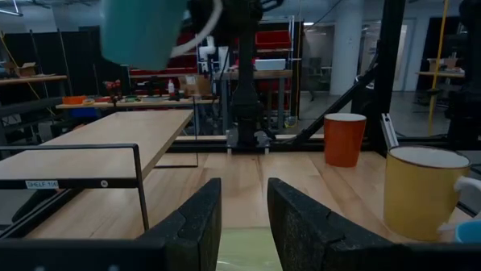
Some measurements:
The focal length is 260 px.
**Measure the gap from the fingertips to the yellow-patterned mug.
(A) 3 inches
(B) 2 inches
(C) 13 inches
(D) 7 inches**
C

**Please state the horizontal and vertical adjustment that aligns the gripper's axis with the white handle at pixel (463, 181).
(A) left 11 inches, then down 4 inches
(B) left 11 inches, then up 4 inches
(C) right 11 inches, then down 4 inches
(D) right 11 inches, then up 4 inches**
C

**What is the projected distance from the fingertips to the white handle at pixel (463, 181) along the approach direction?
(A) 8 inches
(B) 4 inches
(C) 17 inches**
A

